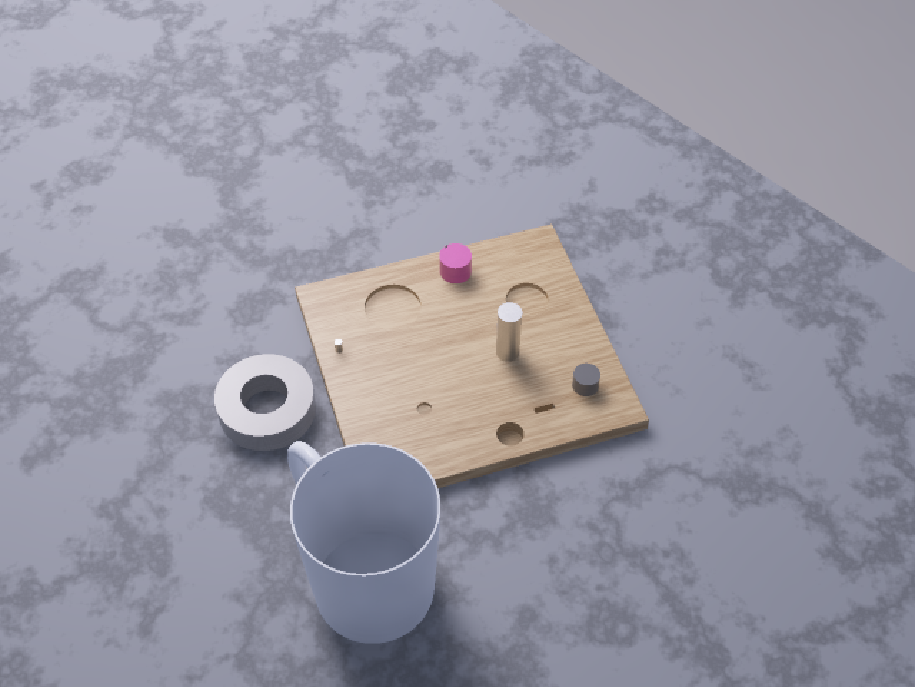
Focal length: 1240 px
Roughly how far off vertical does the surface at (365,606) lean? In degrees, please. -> 3
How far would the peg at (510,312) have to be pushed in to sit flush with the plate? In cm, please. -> 4
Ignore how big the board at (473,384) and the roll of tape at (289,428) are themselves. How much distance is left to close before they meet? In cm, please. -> 1
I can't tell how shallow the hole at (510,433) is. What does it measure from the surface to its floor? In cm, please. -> 1
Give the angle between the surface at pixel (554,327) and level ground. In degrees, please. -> 0
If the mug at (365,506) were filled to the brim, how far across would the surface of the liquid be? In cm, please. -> 8
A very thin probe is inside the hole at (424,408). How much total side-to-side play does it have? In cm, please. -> 1
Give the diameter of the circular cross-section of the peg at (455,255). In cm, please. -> 2
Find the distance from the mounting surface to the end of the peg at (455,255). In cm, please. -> 2
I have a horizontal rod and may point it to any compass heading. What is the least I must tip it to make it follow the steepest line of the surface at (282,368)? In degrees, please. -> 1
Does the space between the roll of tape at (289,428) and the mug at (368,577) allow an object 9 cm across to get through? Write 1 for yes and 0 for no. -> 0
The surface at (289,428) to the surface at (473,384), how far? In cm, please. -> 13
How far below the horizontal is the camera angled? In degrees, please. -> 53
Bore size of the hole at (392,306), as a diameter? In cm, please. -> 4
